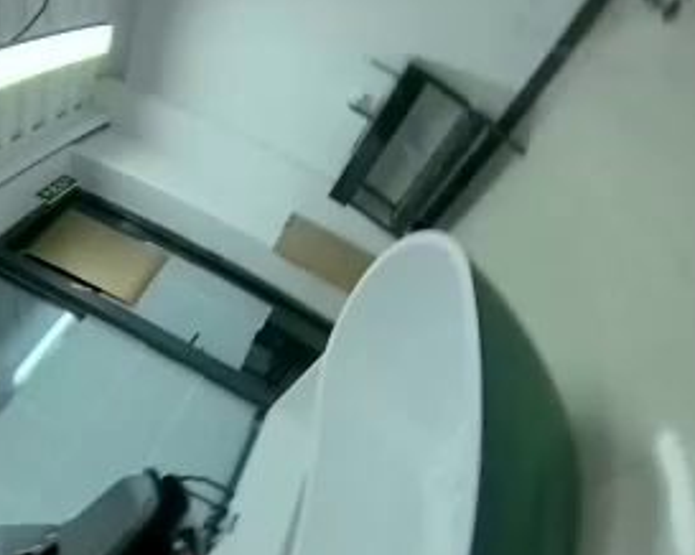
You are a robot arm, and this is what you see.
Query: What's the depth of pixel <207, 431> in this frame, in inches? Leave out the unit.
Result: 71.7
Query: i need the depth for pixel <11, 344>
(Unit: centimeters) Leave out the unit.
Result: 151.4
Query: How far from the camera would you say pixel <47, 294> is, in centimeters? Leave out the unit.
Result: 182.1
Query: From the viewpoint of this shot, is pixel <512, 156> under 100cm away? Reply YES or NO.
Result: NO
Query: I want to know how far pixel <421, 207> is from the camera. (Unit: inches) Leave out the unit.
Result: 107.3
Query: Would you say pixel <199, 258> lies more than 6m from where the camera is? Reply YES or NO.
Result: NO
